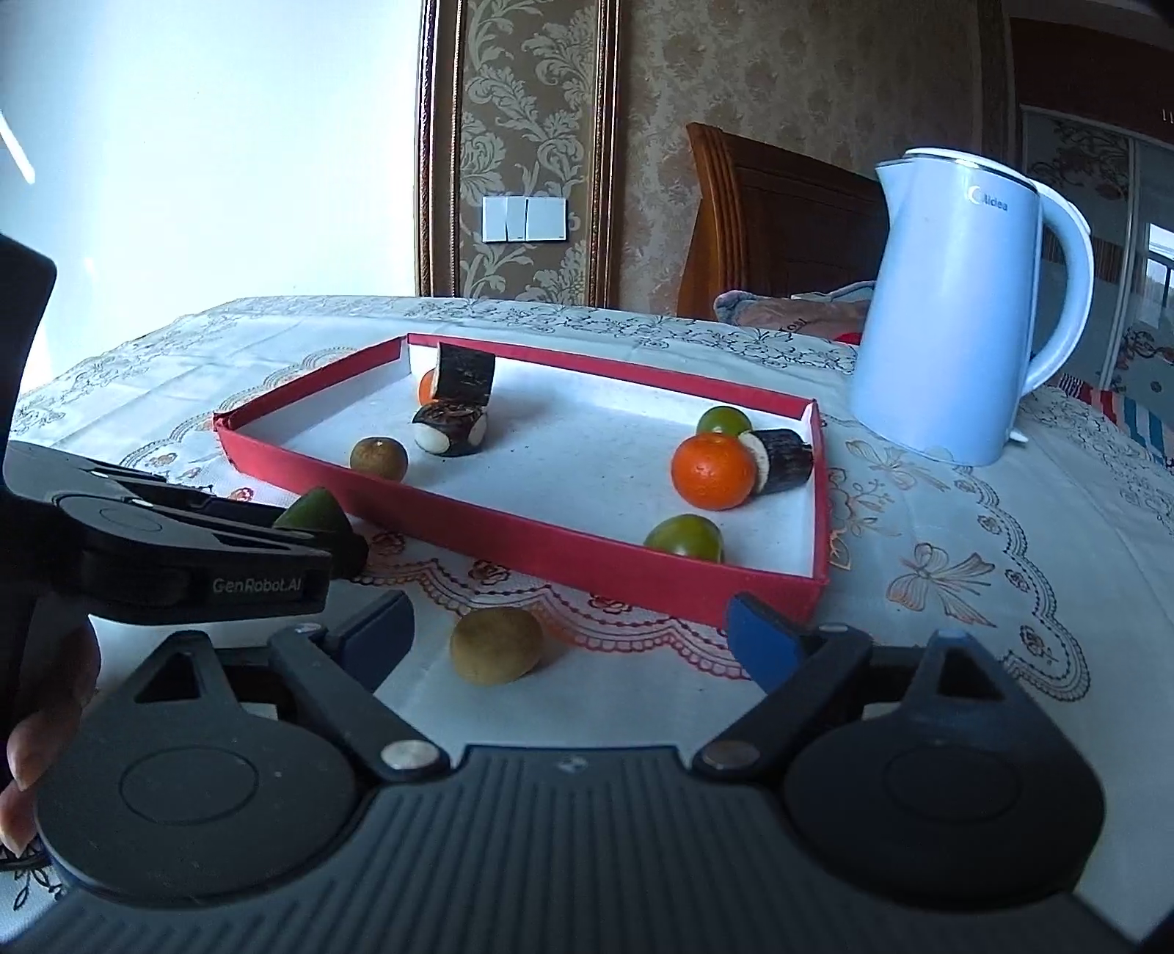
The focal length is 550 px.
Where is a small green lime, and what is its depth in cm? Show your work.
Position in the image: (723, 419)
Edge pixels: (700, 418), (751, 422)
Apparent size = √((751 - 700)² + (422 - 418)²) = 51 px
Physical size ≈ 3.0 cm
Depth = focal length · physical size / apparent size = 550 · 3.0 / 51 = 32.4 cm
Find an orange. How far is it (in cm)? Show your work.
Position in the image: (711, 468)
Edge pixels: (671, 471), (756, 471)
Apparent size = 756 - 671 = 85 px
Physical size ≈ 4.3 cm
Depth = focal length · physical size / apparent size = 550 · 4.3 / 85 = 27.8 cm
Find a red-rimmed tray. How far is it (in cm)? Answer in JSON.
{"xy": [564, 488], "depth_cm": 28.7}
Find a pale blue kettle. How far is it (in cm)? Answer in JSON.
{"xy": [947, 365], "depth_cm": 32.6}
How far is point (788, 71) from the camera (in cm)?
115.6
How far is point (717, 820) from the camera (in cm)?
4.5
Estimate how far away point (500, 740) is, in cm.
15.5
